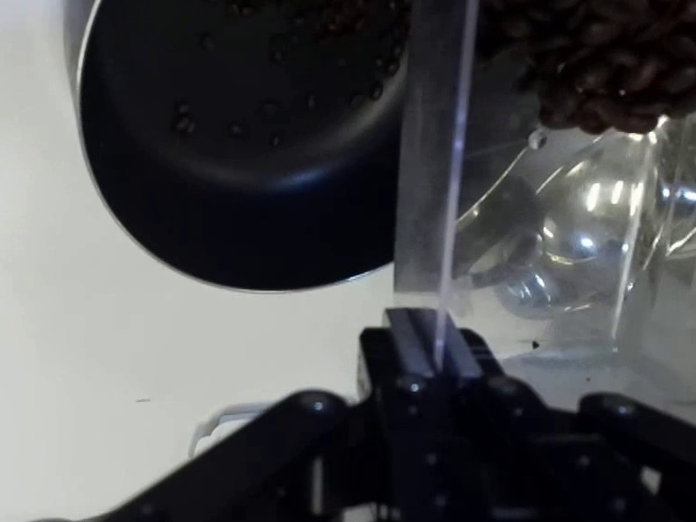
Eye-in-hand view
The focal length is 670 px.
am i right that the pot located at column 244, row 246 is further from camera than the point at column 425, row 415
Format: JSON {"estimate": true}
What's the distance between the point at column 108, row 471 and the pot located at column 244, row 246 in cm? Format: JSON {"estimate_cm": 36.1}
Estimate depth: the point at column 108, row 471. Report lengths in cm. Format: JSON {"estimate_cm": 64.3}
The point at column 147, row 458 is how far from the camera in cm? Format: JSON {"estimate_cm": 65.4}
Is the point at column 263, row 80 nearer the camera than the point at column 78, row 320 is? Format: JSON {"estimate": true}
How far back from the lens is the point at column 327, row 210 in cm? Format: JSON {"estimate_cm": 44.7}
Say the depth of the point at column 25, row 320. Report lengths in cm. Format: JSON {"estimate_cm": 47.2}
